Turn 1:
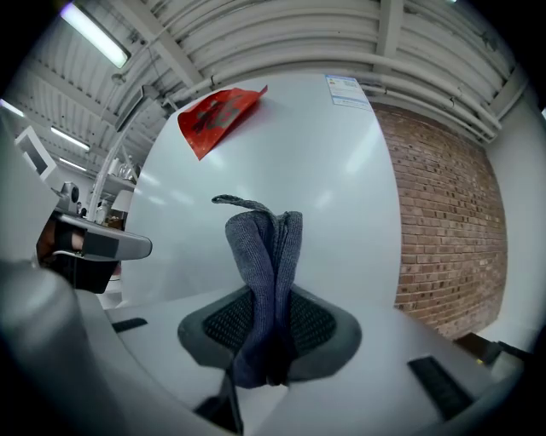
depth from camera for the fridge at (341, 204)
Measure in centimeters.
11.8

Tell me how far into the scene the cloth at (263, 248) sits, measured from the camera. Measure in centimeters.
9.7

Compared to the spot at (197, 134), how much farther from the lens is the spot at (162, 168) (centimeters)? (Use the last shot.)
2.7

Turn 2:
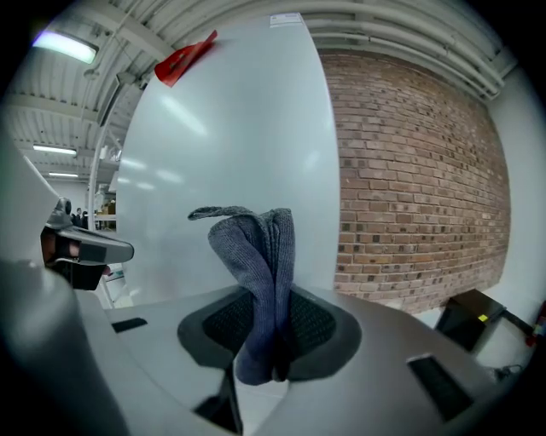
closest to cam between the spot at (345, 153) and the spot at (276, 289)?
spot at (276, 289)

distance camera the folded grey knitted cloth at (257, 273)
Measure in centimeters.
8.9

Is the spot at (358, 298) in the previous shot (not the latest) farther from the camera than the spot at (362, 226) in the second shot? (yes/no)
No

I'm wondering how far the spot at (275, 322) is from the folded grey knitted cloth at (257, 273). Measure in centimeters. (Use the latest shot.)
4.5

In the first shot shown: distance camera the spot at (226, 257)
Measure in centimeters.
13.3

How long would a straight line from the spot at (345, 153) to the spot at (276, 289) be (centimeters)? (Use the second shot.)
78.2

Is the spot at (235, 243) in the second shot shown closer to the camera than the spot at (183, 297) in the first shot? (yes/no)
Yes

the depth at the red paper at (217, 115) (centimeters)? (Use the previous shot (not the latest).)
17.6

